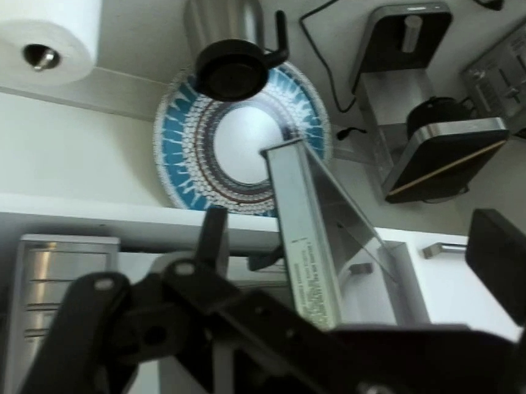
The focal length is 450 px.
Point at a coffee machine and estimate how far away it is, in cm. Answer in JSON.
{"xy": [432, 144], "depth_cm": 77.5}
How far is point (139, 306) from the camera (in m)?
0.11
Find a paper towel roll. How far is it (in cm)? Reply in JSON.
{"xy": [43, 8], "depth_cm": 49.0}
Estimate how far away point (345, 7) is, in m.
0.90
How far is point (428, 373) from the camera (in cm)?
8.4
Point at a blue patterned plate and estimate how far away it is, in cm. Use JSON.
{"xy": [211, 133], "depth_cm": 92.7}
